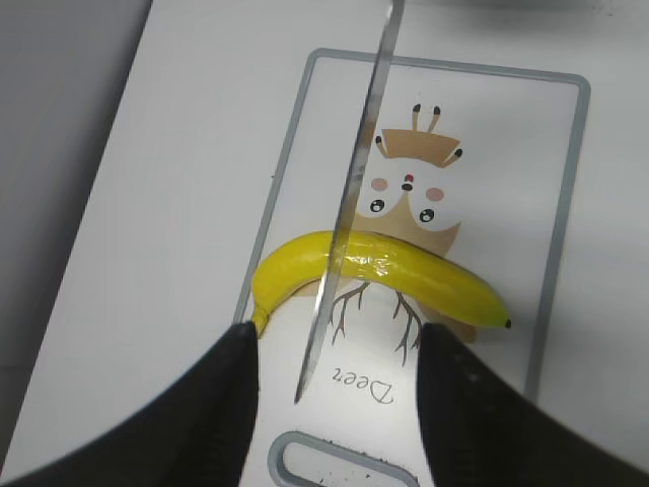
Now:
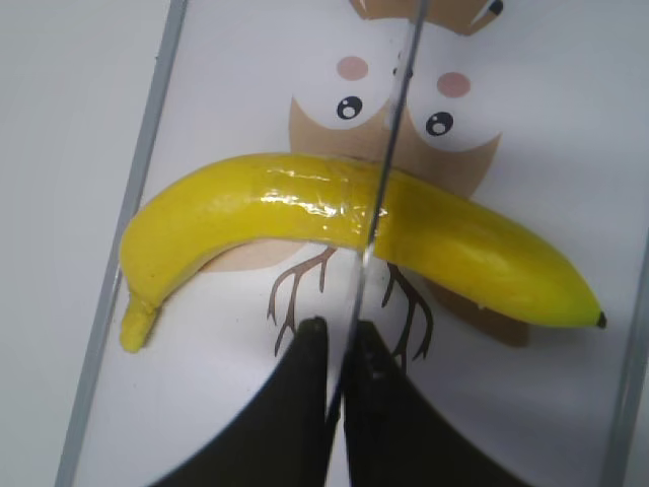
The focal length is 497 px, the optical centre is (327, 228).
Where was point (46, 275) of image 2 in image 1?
[205, 296]
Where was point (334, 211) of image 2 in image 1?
[365, 261]
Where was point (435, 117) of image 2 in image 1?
[424, 211]
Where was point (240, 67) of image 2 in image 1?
[318, 183]
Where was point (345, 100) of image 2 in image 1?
[374, 202]
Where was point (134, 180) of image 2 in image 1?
[257, 243]
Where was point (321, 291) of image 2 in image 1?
[359, 309]
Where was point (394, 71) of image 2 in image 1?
[402, 186]
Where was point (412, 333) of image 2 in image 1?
[410, 334]
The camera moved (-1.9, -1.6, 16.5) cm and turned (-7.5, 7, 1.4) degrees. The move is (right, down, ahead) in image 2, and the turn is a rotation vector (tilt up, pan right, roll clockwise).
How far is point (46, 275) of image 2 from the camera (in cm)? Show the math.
In image 1: (205, 296)
Lens distortion: small
Corrected for the turn = (205, 296) rotated by (7.5, -7, -1.4) degrees = (141, 236)
Parallax in x = 141 - 46 = 95 px
Pixels from centre = 141 - 327 = -186 px
Depth = (focal length · move right - pixels from centre · move ahead) / parallax = (497 · (-1.9) - (-186) · 16.5) / 95 = (-944.3 - (-3069)) / 95 = 2124.7 / 95 = 22.4 cm
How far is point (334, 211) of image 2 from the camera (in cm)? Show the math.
In image 1: (365, 261)
Lens distortion: small
Corrected for the turn = (365, 261) rotated by (7.5, -7, -1.4) degrees = (304, 196)
Parallax in x = 304 - 334 = -30 px
Pixels from centre = 304 - 327 = -23 px
Depth = (focal length · move right - pixels from centre · move ahead) / parallax = (497 · (-1.9) - (-23) · 16.5) / (-30) = (-944.3 - (-379.5)) / (-30) = -564.8 / (-30) = 18.8 cm
